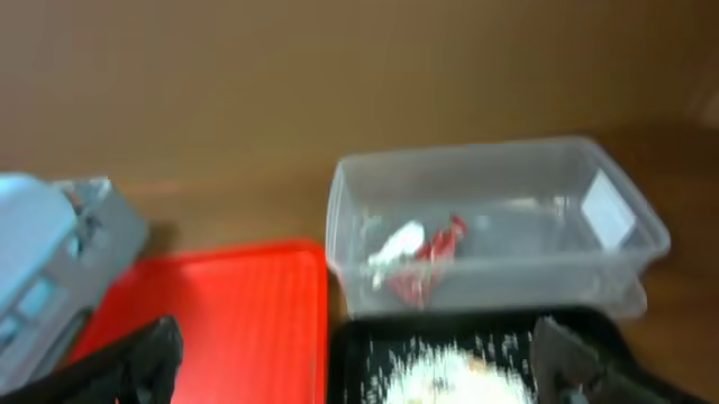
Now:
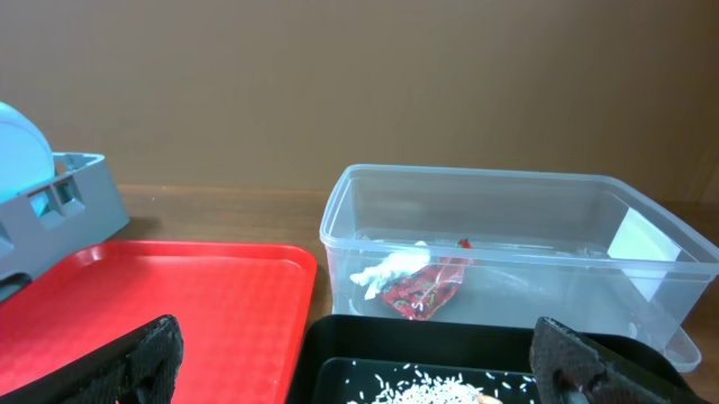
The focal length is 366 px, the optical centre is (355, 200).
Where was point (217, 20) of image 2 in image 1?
[172, 17]
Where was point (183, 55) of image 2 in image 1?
[148, 58]
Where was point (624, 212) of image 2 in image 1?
[594, 172]
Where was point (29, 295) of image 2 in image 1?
[97, 325]
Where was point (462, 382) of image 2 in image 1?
[457, 349]
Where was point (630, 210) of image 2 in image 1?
[600, 171]
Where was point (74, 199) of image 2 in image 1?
[98, 229]
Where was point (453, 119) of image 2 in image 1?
[432, 77]
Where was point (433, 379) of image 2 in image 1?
[434, 351]
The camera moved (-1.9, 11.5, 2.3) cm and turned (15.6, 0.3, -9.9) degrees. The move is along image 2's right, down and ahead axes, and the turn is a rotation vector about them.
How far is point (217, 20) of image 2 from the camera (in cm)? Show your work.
Same point in image 1: (172, 17)
Lens distortion: small
With the camera's turn undone = (172, 17) rotated by (-15.6, -0.3, 9.9) degrees = (211, 103)
Shift in y = 103 - 20 = 83 px
Pixels from centre = 103 - 200 = -97 px
Depth = (focal length * move down - pixels from centre * move ahead) / shift = (366 * 11.5 - (-97) * 2.3) / 83 = (4209 - (-223.1)) / 83 = 4432.1 / 83 = 53.4 cm
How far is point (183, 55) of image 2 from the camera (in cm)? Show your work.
Same point in image 1: (148, 58)
Lens distortion: small
With the camera's turn undone = (148, 58) rotated by (-15.6, -0.3, 9.9) degrees = (178, 133)
Shift in y = 133 - 55 = 78 px
Pixels from centre = 133 - 200 = -67 px
Depth = (focal length * move down - pixels from centre * move ahead) / shift = (366 * 11.5 - (-67) * 2.3) / 78 = (4209 - (-154.1)) / 78 = 4363.1 / 78 = 55.9 cm
